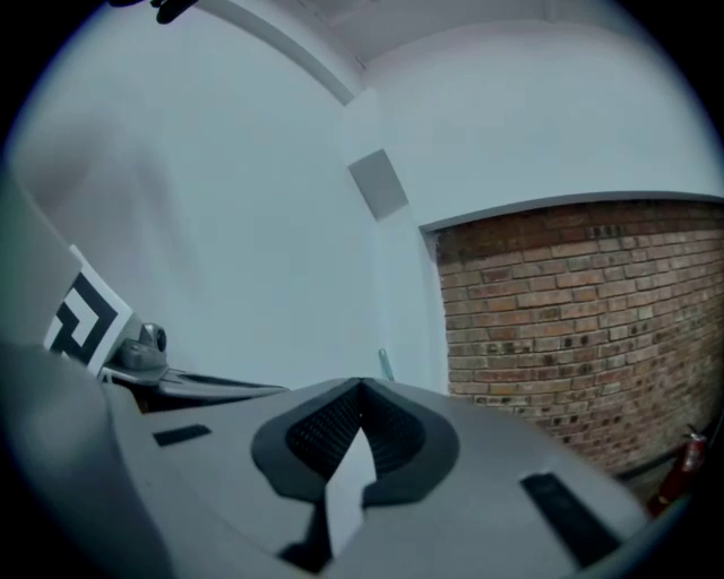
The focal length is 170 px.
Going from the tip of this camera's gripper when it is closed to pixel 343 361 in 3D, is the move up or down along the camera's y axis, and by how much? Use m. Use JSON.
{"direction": "down", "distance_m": 0.129}

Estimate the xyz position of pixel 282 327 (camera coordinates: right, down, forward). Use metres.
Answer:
(-0.150, 0.068, 0.294)

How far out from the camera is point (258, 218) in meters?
0.27

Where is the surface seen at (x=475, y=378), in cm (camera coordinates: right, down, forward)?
(46.9, 36.8, 59.3)

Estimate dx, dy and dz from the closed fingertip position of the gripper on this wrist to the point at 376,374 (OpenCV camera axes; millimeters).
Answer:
(49, 226, 423)

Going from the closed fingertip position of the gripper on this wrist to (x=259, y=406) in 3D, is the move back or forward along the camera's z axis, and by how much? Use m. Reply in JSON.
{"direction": "back", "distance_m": 0.047}

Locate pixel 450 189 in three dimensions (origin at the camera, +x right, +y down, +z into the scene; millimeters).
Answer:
(303, -351, 505)

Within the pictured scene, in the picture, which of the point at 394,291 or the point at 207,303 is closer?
the point at 207,303

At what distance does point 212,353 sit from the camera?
18.8 cm

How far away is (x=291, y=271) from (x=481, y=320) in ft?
2.27

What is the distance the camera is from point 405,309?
0.59 m

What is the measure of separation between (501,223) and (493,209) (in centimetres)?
13.3

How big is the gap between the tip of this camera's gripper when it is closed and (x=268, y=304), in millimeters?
236

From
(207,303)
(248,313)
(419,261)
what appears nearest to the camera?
(207,303)

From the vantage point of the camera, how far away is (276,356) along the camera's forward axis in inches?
10.81

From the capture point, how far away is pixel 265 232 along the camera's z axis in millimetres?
282

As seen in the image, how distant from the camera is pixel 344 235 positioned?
0.49 m

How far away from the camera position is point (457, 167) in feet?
1.58

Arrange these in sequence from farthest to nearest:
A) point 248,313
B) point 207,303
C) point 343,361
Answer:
point 343,361
point 248,313
point 207,303

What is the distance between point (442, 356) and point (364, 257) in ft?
1.70

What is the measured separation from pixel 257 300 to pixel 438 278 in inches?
26.41

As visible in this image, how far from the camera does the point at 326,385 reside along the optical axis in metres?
0.10

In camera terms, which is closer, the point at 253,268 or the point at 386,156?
the point at 253,268

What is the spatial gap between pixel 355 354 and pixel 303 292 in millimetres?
236

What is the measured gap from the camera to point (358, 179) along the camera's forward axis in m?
0.55

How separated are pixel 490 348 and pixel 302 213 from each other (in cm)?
79.3

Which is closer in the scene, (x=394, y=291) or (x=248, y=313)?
(x=248, y=313)
